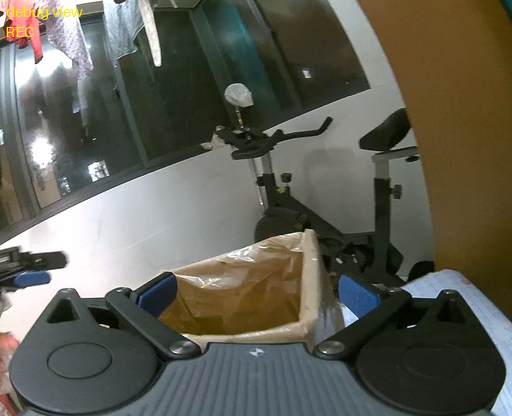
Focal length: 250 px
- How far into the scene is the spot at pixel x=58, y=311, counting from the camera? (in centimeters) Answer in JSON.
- {"result_cm": 6.5}
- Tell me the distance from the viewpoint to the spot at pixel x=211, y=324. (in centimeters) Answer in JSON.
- {"result_cm": 41.6}
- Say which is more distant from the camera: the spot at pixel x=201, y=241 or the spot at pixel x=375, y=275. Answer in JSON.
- {"result": "spot at pixel x=201, y=241"}
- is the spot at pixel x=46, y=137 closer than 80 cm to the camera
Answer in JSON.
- {"result": false}
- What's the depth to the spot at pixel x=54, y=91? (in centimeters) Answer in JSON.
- {"result_cm": 101.6}
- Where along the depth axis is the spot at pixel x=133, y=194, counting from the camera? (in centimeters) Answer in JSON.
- {"result_cm": 117.3}
